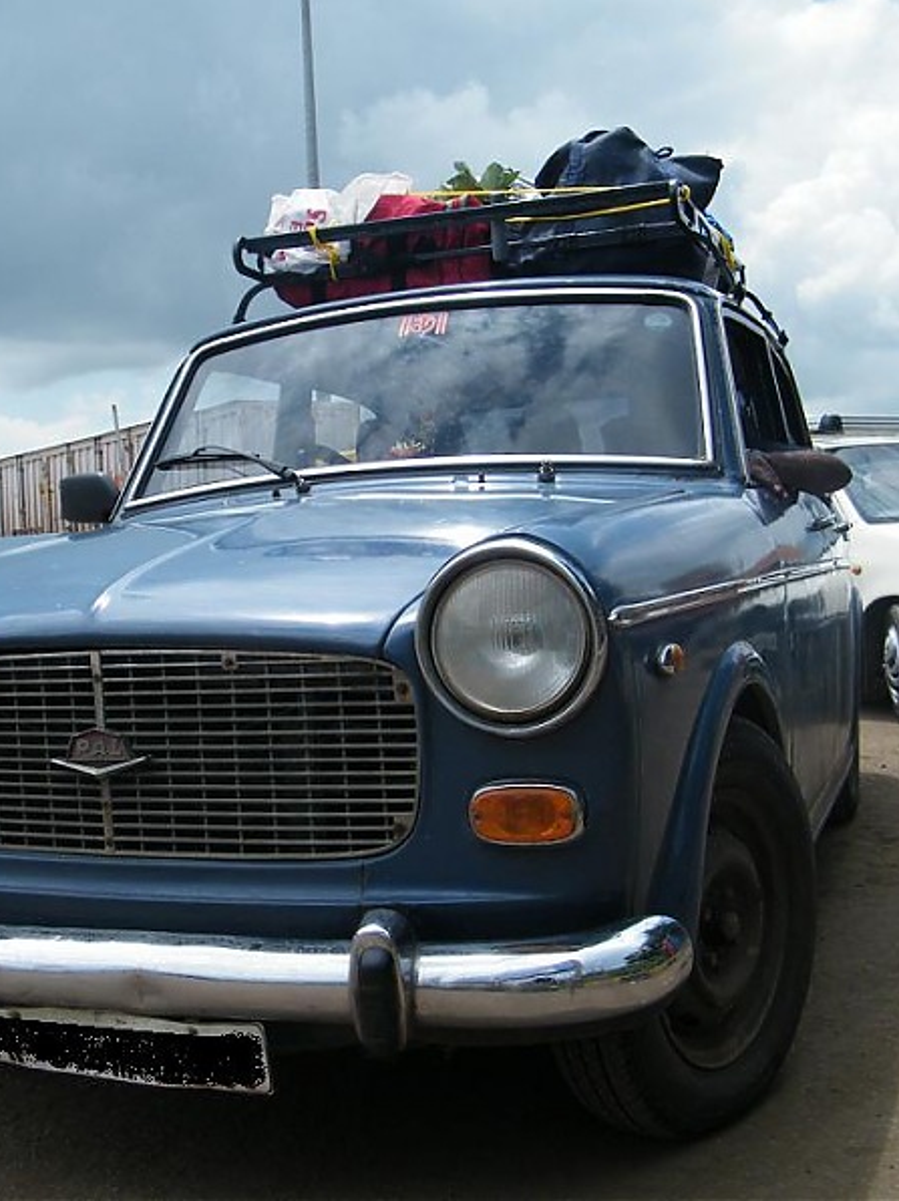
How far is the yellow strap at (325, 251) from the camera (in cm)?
484.8
